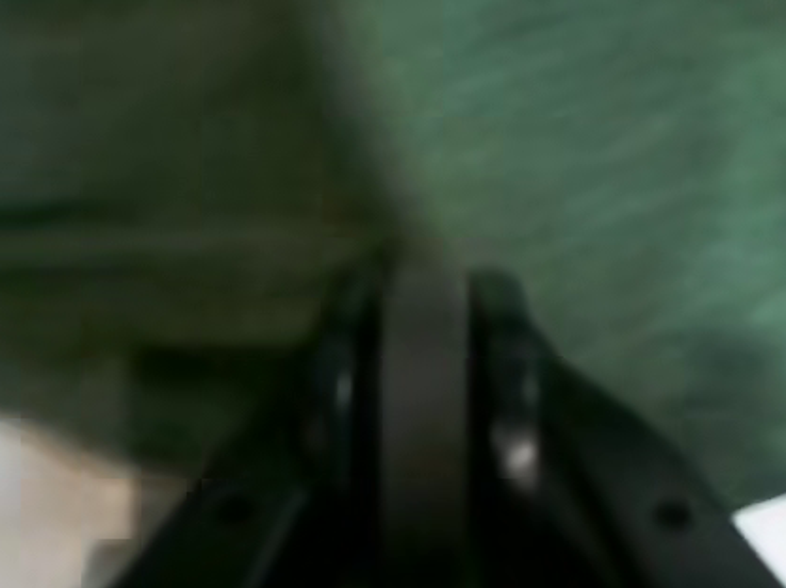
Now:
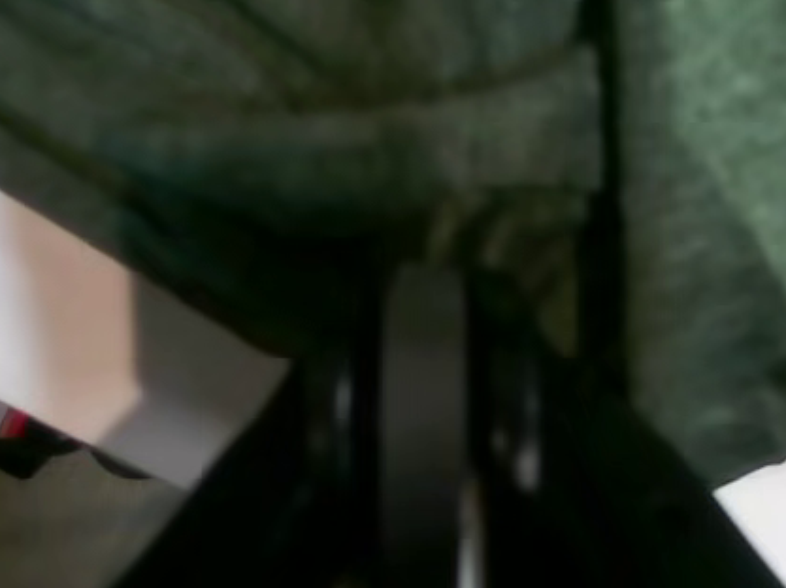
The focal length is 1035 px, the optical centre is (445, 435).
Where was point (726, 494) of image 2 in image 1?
out of view
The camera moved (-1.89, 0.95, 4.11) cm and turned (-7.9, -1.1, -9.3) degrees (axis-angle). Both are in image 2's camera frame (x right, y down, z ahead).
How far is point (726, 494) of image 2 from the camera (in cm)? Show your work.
Same point in image 1: out of view, so can't triangulate
Depth ≈ 15.0 cm
